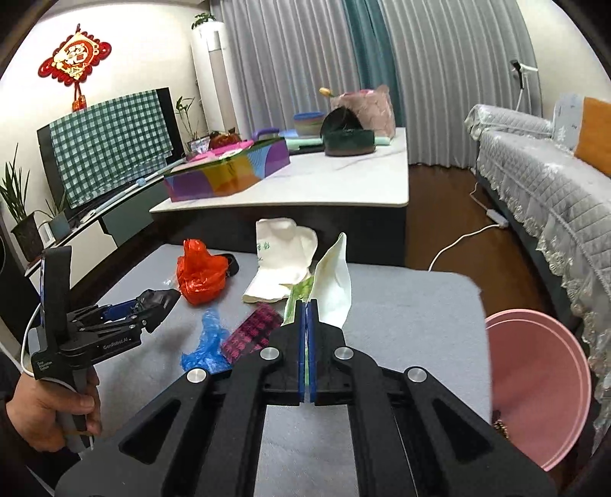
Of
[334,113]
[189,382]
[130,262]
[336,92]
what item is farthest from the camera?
[336,92]

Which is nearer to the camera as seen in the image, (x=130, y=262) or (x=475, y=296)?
(x=475, y=296)

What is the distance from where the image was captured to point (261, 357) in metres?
0.076

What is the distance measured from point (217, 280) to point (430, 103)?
207.9cm

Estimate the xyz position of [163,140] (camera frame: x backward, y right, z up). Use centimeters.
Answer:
(-136.6, -104.9, 82.2)

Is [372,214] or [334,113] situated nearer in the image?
[372,214]

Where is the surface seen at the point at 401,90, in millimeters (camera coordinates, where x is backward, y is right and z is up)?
(-1497, 804, 1332)

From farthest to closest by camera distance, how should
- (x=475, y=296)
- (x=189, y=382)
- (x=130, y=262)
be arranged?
(x=130, y=262) → (x=475, y=296) → (x=189, y=382)

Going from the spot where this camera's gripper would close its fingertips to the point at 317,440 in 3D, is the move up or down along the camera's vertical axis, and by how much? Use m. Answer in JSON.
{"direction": "down", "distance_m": 0.124}

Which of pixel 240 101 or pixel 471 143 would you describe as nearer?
pixel 471 143

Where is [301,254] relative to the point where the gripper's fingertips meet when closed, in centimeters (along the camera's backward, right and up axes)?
(-21.3, -0.6, 3.1)

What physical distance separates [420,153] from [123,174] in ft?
7.657

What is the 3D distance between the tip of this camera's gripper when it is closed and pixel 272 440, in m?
0.137

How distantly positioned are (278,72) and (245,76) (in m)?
0.366

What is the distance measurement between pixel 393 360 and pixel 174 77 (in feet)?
7.608

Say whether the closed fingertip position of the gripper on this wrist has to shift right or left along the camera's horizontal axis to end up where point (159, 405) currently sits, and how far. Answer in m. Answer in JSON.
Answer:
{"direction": "left", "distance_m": 0.044}

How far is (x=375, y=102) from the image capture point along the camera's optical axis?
0.661m

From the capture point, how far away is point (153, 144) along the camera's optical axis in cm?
130.1

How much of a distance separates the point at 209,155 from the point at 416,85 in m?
1.893

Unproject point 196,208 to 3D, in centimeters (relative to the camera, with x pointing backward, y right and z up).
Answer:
(-42.3, -21.3, 8.3)

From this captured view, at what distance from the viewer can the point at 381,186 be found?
33.1cm

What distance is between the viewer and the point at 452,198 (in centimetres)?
118.7

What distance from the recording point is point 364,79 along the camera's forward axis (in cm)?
152.8

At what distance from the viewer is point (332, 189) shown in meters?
0.349

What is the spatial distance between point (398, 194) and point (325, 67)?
2015mm

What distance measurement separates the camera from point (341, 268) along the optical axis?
146 millimetres

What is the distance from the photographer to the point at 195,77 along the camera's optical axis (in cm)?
157.3
